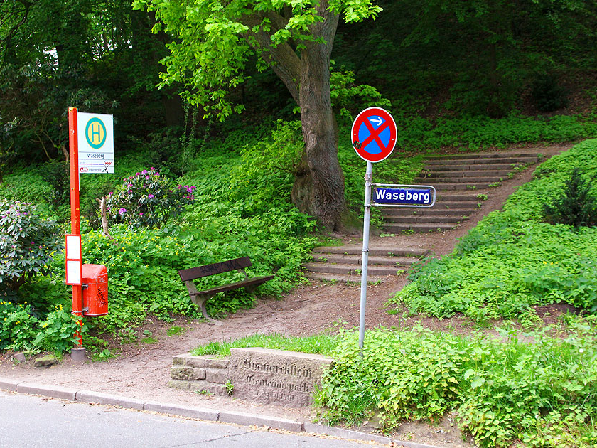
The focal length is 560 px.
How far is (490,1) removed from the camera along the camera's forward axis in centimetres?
2122

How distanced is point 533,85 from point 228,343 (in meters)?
19.4

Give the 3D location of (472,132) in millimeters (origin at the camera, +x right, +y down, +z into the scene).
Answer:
(6240, -3279, 20197)

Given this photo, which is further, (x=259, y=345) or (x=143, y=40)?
(x=143, y=40)

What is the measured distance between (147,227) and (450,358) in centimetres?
801

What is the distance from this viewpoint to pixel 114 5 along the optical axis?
2150cm

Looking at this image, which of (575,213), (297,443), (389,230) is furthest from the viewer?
(389,230)

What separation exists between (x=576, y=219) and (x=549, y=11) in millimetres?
14385

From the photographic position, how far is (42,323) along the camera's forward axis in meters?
7.49

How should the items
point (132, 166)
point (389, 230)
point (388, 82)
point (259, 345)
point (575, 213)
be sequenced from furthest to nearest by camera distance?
point (388, 82) > point (132, 166) > point (389, 230) > point (575, 213) > point (259, 345)

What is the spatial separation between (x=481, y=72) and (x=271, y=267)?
588 inches

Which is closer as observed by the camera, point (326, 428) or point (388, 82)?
point (326, 428)

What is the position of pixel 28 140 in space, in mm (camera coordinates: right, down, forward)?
(-11301, -3489, 23338)

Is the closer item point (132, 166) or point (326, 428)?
point (326, 428)

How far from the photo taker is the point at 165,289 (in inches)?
386

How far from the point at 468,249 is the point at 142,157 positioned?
46.3ft

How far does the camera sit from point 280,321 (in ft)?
30.9

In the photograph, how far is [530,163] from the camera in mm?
16499

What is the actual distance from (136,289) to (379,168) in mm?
9885

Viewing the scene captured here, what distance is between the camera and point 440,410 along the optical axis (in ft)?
15.9

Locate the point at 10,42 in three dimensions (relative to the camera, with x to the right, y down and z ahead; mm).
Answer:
(-10654, -6713, 20641)

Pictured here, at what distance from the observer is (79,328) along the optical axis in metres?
7.63

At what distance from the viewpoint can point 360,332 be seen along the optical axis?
5.45m
